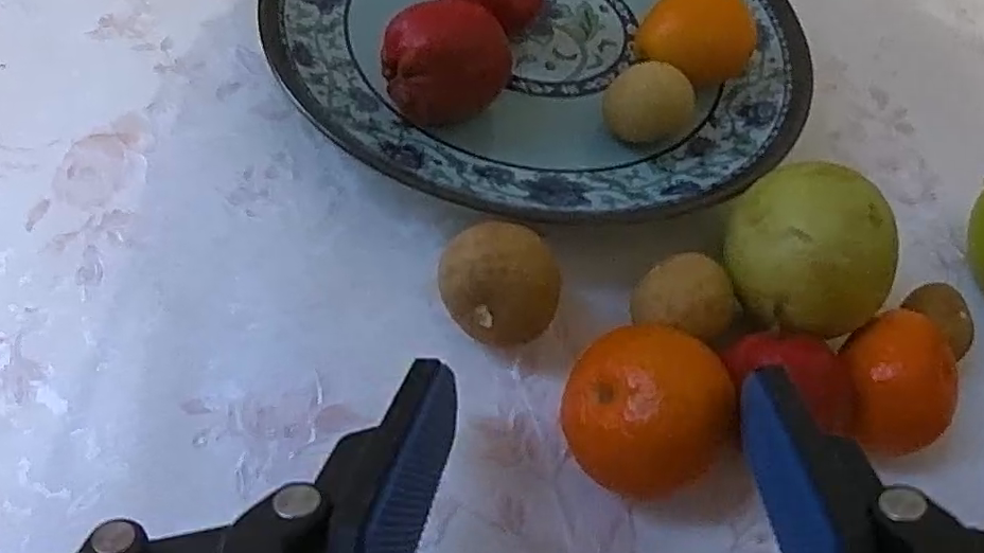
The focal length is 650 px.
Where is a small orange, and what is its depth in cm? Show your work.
Location: (700, 32)
Edge pixels: (651, 7), (750, 57)
Size in pixels = √((750 − 651)² + (57 − 7)²) = 111 px
True size ≈ 3.3 cm
Distance = focal length × true size / size in pixels = 650 × 3.3 / 111 = 19.3 cm
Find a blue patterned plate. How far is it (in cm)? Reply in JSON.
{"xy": [541, 157], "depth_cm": 17.2}
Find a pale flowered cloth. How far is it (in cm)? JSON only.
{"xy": [99, 281], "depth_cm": 12.6}
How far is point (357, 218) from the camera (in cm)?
15.4
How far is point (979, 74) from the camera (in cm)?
26.7
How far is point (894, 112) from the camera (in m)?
0.233
